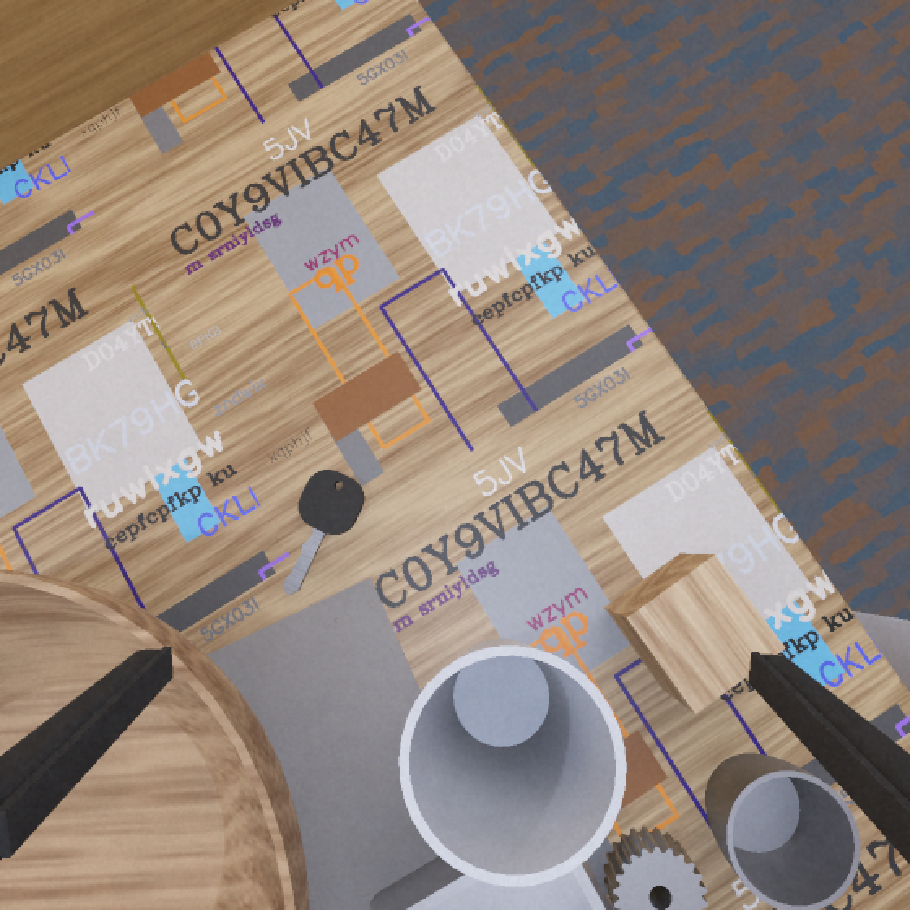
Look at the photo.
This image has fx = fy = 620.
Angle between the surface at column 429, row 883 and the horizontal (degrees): 90
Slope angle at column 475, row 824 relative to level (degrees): 83
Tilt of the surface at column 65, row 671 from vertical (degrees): 56
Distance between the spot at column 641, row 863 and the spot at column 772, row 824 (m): 0.061
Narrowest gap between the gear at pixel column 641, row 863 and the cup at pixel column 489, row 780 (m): 0.048
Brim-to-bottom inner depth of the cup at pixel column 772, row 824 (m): 0.031
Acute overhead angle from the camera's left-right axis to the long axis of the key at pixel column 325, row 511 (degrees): 66
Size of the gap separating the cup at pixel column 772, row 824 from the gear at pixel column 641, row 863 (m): 0.011
